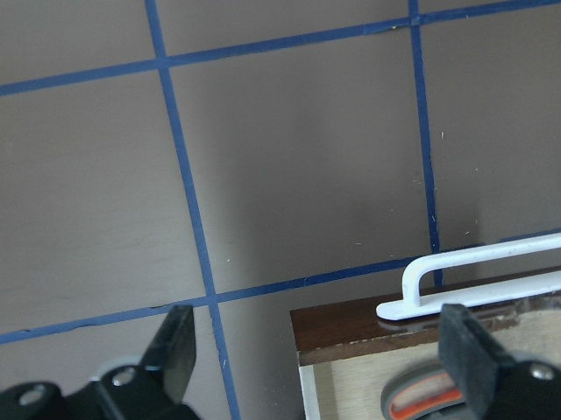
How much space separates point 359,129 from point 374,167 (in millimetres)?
42

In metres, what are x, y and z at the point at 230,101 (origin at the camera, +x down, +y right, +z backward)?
(-0.103, -0.055, -0.393)

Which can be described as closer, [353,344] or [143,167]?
[353,344]

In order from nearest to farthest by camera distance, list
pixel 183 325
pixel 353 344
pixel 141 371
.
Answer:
pixel 141 371 < pixel 183 325 < pixel 353 344

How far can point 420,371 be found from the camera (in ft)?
1.07

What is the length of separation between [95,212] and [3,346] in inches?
6.82

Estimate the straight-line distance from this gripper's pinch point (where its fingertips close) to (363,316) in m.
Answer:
0.13

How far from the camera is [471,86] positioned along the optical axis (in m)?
0.41

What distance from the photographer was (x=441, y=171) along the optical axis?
1.378ft

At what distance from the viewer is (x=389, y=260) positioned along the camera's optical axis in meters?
0.43

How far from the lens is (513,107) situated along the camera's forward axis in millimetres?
414

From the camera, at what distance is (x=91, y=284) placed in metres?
0.41

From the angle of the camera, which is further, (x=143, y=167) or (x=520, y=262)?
(x=520, y=262)

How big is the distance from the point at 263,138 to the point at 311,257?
0.430 ft

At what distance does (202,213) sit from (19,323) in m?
0.22

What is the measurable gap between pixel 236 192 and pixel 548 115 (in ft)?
1.08

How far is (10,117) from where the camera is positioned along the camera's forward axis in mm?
381

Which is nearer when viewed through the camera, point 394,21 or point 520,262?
point 394,21

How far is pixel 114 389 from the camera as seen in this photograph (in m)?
0.09

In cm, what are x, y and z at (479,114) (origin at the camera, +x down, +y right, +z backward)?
(-9.6, 19.3, -41.3)

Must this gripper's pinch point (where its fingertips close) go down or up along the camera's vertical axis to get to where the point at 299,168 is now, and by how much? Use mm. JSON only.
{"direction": "up", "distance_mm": 79}

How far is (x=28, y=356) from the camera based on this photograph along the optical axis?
1.378ft

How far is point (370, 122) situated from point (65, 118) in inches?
11.50

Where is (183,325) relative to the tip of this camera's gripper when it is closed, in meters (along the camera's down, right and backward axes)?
(-0.002, -0.044, 0.030)

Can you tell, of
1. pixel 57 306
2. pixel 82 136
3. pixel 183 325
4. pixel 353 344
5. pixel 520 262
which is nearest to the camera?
pixel 183 325

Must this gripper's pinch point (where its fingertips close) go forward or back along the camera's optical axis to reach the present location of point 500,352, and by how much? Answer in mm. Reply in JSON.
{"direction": "back", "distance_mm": 51}

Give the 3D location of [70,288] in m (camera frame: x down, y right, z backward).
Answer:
(0.080, -0.218, -0.412)
